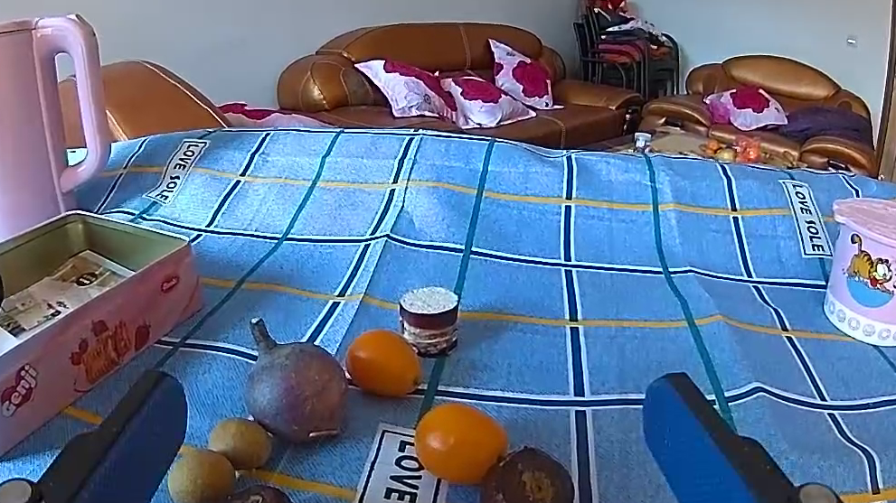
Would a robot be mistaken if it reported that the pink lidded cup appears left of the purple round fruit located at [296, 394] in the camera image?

yes

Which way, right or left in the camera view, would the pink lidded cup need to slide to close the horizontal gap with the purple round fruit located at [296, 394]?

left

